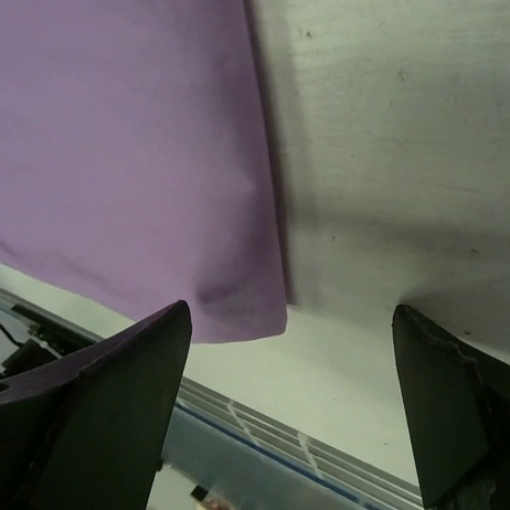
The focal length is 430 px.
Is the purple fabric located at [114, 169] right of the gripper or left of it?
Left
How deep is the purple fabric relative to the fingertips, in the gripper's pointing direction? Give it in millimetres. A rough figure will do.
Approximately 55 millimetres
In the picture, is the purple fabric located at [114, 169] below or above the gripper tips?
Above
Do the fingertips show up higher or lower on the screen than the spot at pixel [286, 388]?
Higher
